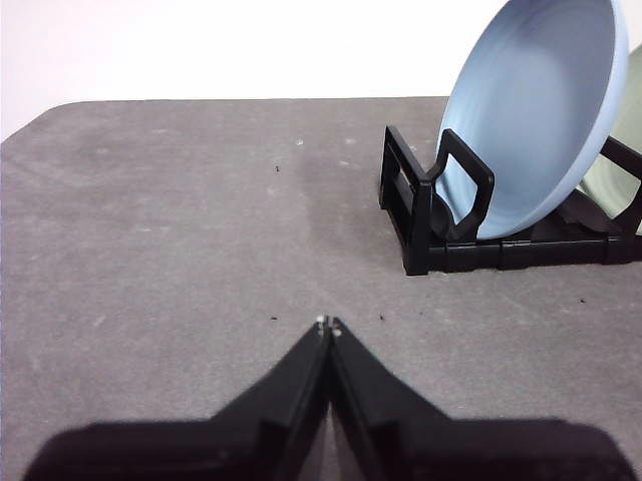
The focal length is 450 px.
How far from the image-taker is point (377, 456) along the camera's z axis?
0.221ft

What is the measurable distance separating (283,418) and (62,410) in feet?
0.716

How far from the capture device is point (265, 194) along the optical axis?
1.464 ft

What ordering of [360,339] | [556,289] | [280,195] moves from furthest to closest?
[280,195], [556,289], [360,339]

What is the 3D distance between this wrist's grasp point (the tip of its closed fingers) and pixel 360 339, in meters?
0.159

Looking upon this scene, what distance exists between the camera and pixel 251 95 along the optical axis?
724 millimetres

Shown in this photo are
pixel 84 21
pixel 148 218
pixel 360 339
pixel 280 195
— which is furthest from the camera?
pixel 84 21

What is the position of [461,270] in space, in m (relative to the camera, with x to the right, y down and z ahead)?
(0.102, 0.022, 0.349)

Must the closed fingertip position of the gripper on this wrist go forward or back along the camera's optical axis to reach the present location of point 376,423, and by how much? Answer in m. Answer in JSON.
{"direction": "back", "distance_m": 0.061}

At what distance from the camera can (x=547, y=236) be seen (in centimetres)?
35.9

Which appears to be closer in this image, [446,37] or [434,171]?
[434,171]

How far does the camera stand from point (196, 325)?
11.59 inches

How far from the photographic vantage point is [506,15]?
0.376 metres

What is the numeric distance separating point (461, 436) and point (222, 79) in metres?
0.730

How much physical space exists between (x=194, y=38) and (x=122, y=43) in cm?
10.3

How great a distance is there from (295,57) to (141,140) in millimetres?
278

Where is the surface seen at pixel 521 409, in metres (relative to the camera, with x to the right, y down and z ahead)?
(0.103, 0.090, 0.245)

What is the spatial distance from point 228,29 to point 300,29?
4.18 inches

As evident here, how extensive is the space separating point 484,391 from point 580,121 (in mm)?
181

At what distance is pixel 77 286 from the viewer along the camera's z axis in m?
0.325

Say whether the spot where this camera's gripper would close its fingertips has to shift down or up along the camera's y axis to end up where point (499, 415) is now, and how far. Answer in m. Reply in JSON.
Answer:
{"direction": "down", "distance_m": 0.066}

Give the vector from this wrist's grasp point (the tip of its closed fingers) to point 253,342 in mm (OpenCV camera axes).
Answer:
(-47, 36, 151)

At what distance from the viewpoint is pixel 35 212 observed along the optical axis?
1.339ft

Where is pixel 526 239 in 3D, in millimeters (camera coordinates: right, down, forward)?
(150, -1, 348)

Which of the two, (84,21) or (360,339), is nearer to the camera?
(360,339)

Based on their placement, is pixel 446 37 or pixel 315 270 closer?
pixel 315 270

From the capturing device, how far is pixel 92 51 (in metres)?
0.670
